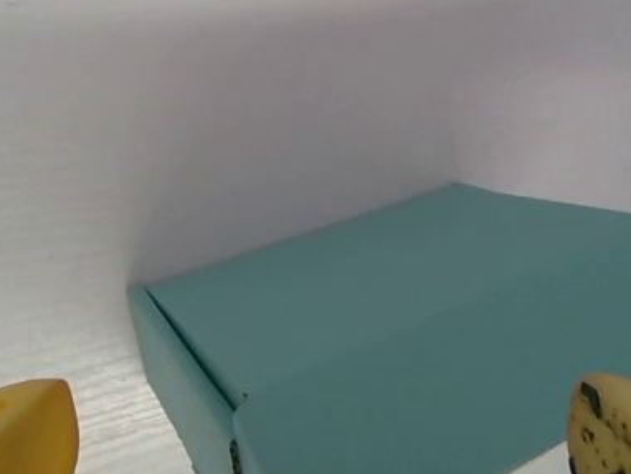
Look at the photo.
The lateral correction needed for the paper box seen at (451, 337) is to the right.
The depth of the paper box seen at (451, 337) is 171 mm.
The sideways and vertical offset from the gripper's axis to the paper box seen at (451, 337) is 34 mm right and 43 mm down.
